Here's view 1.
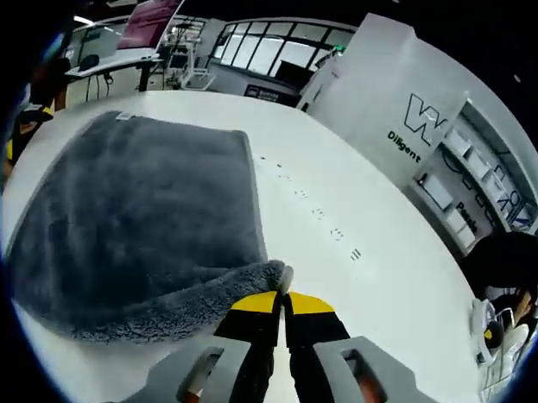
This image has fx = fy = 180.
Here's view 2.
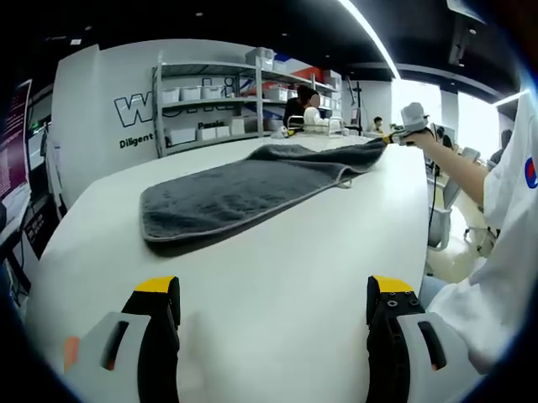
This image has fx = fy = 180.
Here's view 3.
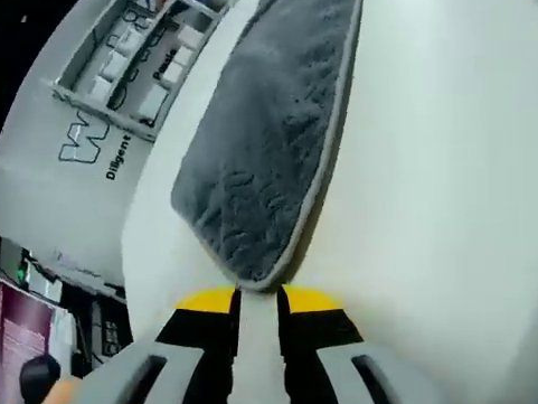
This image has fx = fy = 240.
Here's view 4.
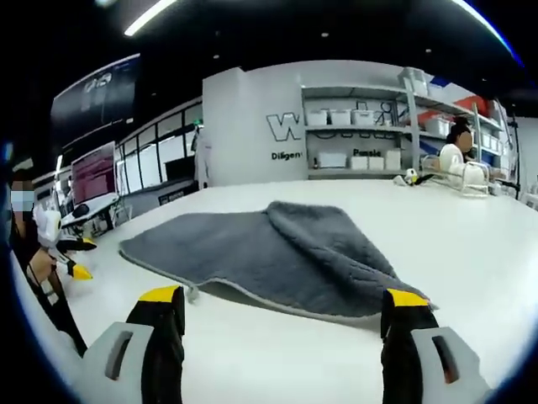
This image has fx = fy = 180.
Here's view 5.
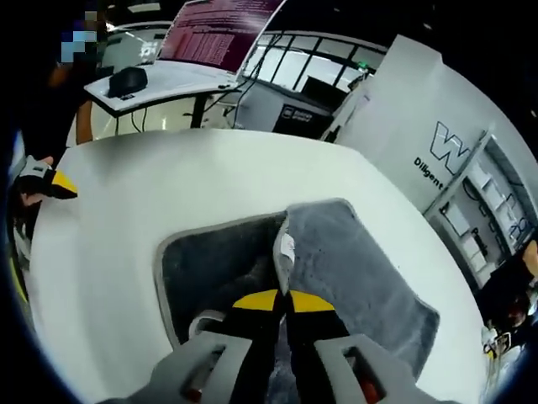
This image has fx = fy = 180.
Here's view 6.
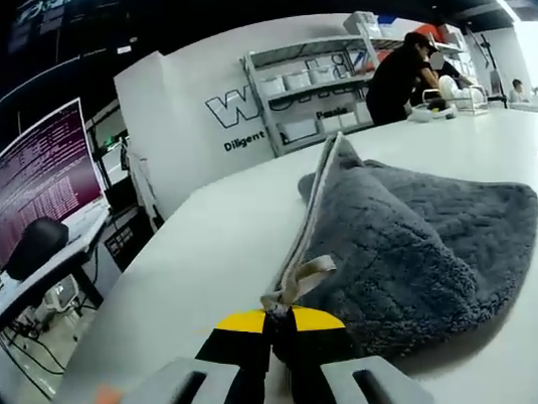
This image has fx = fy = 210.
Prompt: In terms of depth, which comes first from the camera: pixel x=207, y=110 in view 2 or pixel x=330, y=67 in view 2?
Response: pixel x=207, y=110 in view 2

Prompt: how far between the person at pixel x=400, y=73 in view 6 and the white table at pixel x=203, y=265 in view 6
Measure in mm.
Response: 1889

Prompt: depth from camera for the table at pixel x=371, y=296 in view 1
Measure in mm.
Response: 191

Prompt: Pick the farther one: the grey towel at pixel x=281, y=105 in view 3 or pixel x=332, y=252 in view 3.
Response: grey towel at pixel x=281, y=105 in view 3

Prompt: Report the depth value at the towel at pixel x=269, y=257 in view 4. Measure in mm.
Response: 303

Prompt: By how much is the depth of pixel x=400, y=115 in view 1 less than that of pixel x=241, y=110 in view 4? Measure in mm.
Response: 805

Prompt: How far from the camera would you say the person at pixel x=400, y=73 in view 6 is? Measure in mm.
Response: 1254

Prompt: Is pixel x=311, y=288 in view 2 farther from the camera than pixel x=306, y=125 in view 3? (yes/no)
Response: no

